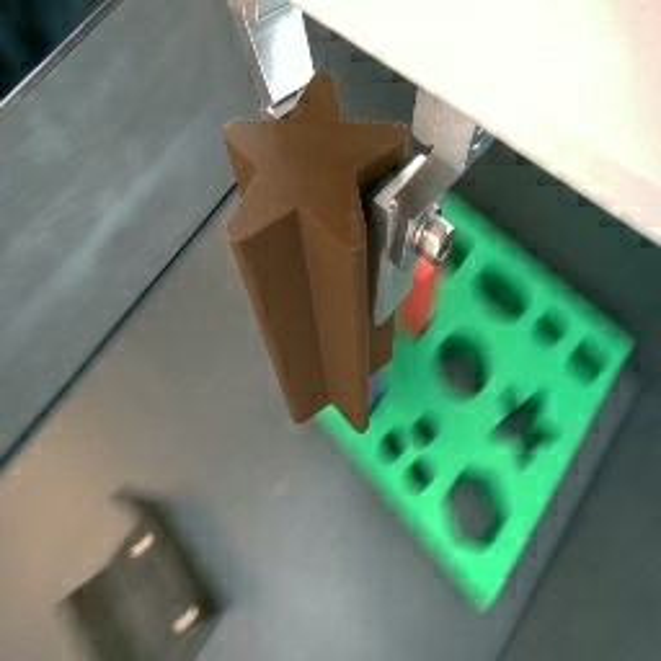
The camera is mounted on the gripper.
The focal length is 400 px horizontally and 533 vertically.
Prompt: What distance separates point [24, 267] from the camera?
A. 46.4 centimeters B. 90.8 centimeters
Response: A

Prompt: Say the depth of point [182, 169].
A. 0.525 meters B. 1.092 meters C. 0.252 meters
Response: A

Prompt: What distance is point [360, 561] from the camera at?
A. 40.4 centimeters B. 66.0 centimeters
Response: A

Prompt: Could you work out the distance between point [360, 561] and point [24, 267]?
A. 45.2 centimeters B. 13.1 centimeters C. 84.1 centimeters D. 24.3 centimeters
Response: A

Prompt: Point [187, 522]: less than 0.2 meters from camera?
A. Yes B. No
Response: B

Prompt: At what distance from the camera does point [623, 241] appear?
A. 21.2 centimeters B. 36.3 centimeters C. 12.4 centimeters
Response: B

